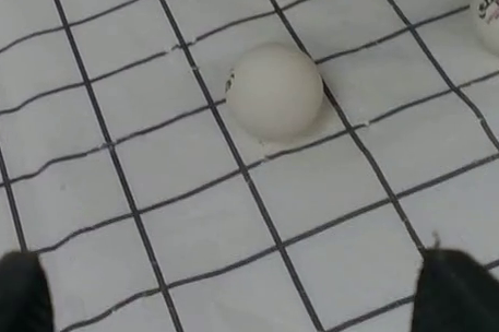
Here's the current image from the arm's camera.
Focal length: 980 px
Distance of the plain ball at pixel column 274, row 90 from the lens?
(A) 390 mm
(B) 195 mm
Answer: (A) 390 mm
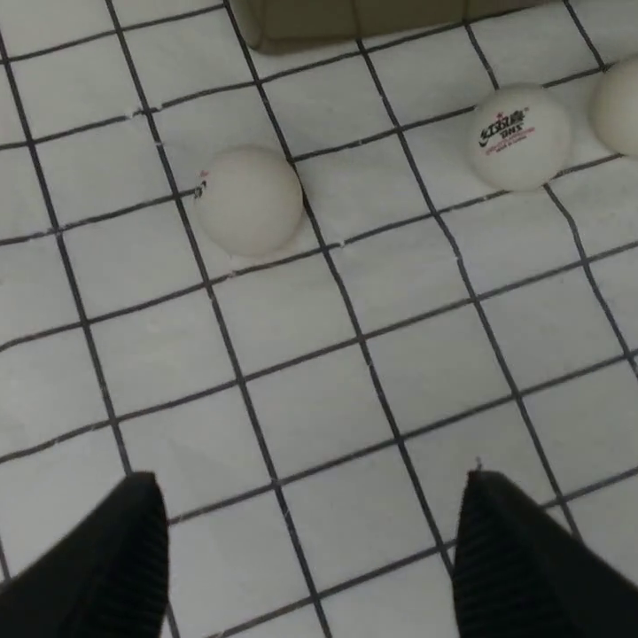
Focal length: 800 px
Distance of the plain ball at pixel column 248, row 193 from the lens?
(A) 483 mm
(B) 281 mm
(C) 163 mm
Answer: (B) 281 mm
